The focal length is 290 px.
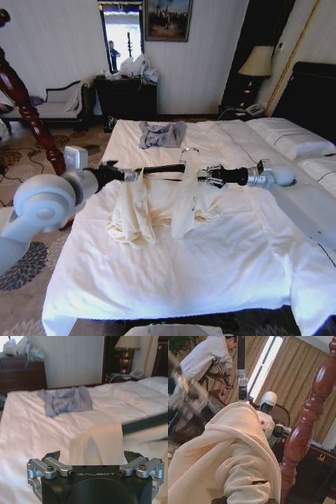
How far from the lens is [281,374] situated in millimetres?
5157

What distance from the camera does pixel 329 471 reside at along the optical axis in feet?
11.742

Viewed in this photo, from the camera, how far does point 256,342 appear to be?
509.4 centimetres

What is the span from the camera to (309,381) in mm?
5186

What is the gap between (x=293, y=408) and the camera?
520.9 cm

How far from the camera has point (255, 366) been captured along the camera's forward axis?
512.1 centimetres

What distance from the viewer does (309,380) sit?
518.6cm

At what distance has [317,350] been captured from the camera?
16.964 ft

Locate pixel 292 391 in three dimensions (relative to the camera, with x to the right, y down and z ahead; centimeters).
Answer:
(70.2, -48.9, 518.9)

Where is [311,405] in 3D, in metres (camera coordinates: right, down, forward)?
(0.198, -0.049, 1.001)

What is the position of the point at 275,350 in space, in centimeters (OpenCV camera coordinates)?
(39.8, -119.7, 512.2)

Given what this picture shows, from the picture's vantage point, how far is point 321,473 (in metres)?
3.579
